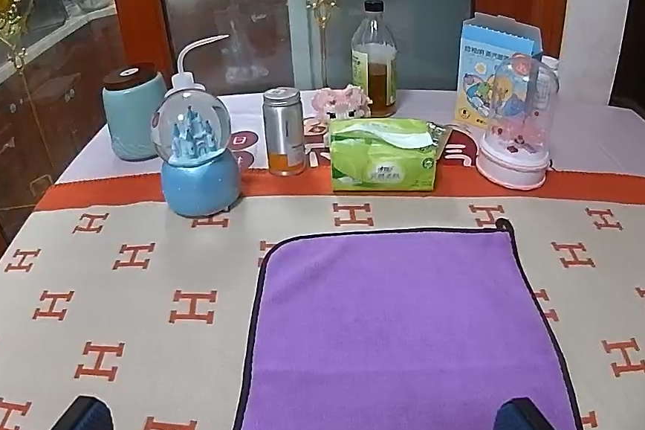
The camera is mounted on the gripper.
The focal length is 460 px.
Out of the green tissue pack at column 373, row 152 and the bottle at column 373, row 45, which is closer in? Looks like the green tissue pack.
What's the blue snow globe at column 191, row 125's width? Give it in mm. 82 millimetres wide.
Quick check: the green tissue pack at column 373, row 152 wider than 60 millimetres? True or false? true
